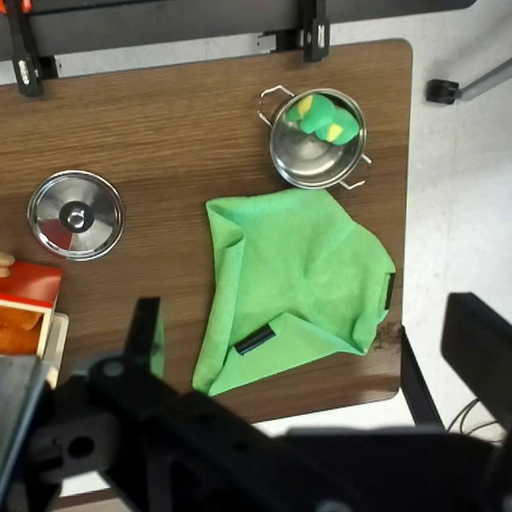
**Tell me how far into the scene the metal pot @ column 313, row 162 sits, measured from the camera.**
~517 millimetres

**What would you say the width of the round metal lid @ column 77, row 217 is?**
~92 millimetres

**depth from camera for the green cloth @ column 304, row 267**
~566 millimetres

